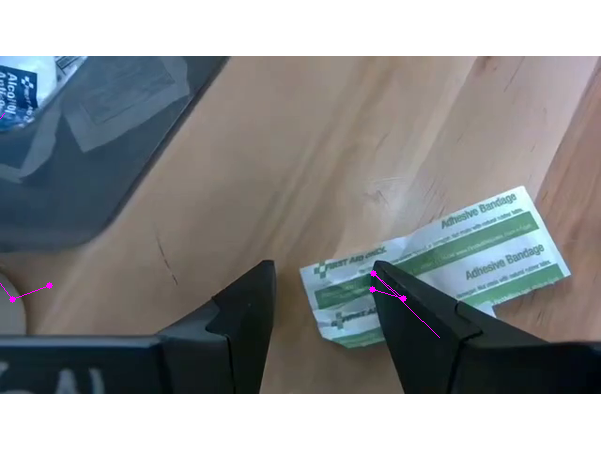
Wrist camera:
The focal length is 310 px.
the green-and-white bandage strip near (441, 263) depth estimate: 10.4 centimetres
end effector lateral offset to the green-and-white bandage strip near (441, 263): 3.8 centimetres right
